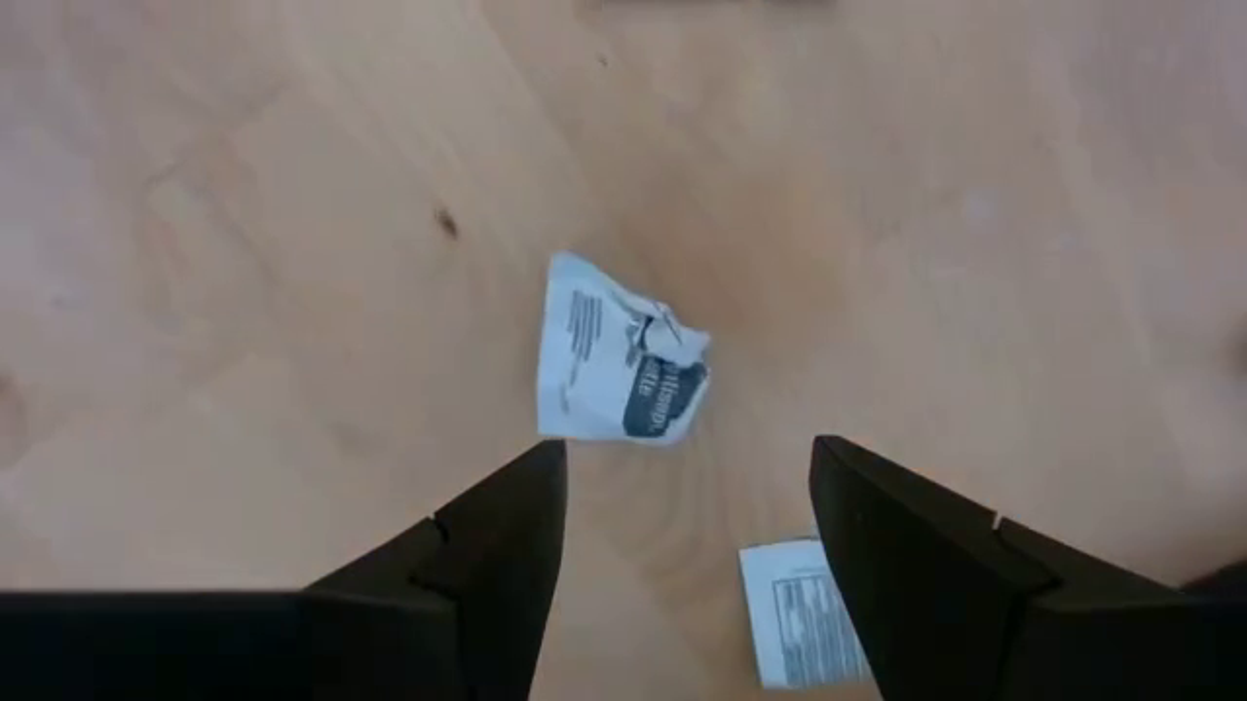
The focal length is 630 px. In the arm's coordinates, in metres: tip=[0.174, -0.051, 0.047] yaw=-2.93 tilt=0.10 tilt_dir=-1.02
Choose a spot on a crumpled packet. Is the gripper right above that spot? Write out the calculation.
Crumpled packet: at (626, 374)
Going straight down, the gripper lands at: (675, 384)
Error right in the picture ~ -0.011 m
Error up in the picture ~ 0.000 m
Picture right, in the arm's axes = (cos(yaw), sin(yaw)) = (cos(-2.93), sin(-2.93)) = (-0.978, -0.210)
Picture up, in the arm's axes = (-sin(yaw), cos(yaw)) = (0.210, -0.978)
Move = error right * picture right + error up * picture up = -0.011 * (-0.978, -0.210) + 0.000 * (0.210, -0.978) = (0.011, 0.002) m
Goal = tip + move = (0.174, -0.051) + (0.011, 0.002) = (0.185, -0.049) m
Distance to move = sqrt(0.011**2 + 0.002**2) = 0.011 m
Lined up (within 0.02 m)? 0.011 < 0.02, so yes
